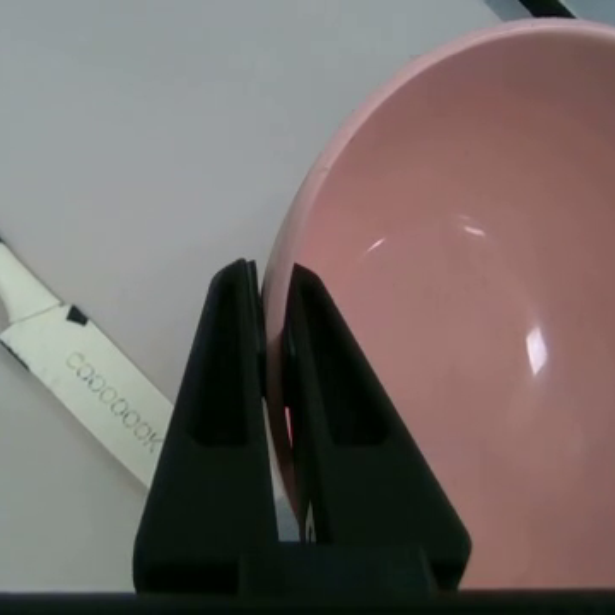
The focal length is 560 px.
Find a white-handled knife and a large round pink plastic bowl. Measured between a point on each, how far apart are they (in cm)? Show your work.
White-handled knife: pixel (52, 339), depth ≈ 31.3 cm
Large round pink plastic bowl: pixel (530, 224), depth ≈ 15.4 cm
Offset across the image ≈ 18.5 cm
Depth offset = 31.3 - 15.4 = 15.9 cm
Straight-line distance = sqrt(offset across the image^2 + depth offset^2) = sqrt(18.5^2 + 15.9^2) = 24.4 cm
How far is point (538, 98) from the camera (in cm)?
13.1
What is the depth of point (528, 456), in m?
0.157
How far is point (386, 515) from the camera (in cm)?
6.6
